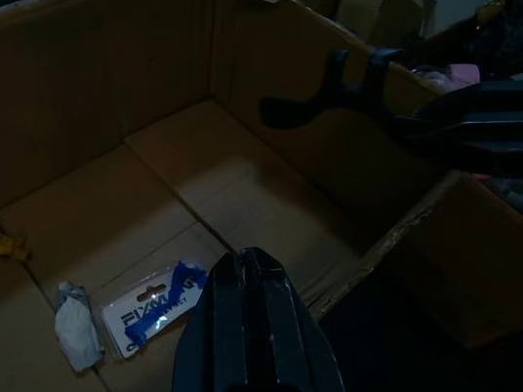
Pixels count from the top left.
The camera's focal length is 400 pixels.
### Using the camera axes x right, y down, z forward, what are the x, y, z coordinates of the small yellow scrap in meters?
(-0.186, 0.029, 0.351)

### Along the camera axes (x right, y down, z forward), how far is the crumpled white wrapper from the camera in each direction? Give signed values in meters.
(-0.113, 0.091, 0.326)

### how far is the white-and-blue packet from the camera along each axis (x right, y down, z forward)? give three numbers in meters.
(-0.053, 0.081, 0.348)

